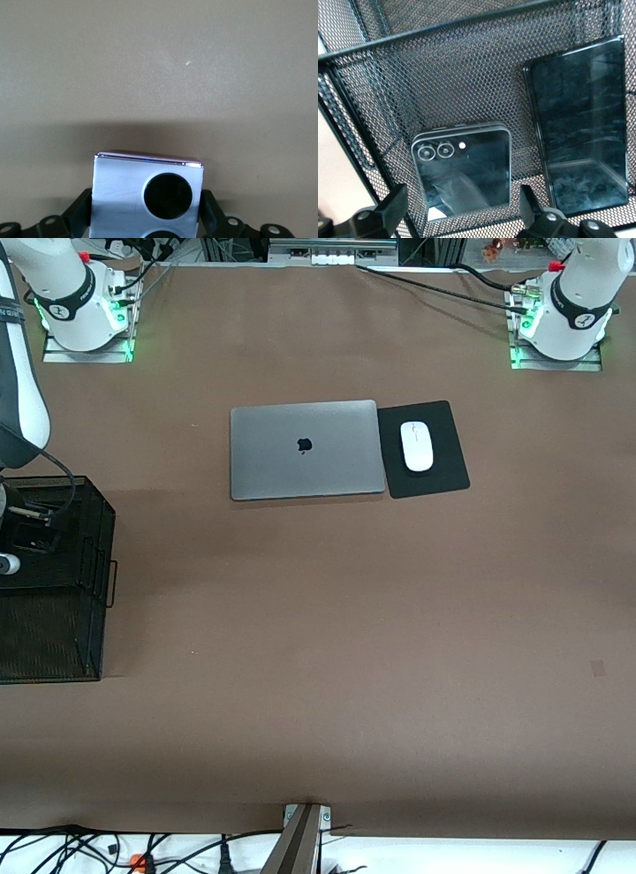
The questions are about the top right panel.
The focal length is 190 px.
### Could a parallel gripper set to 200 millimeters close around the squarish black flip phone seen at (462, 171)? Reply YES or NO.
YES

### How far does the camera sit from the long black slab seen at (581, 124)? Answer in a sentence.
The depth of the long black slab seen at (581, 124) is 152 millimeters.

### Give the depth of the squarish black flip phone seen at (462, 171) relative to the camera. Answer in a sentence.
The camera is separated from the squarish black flip phone seen at (462, 171) by 160 millimeters.

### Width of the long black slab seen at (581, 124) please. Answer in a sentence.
Width-wise, the long black slab seen at (581, 124) comes in at 71 millimeters.

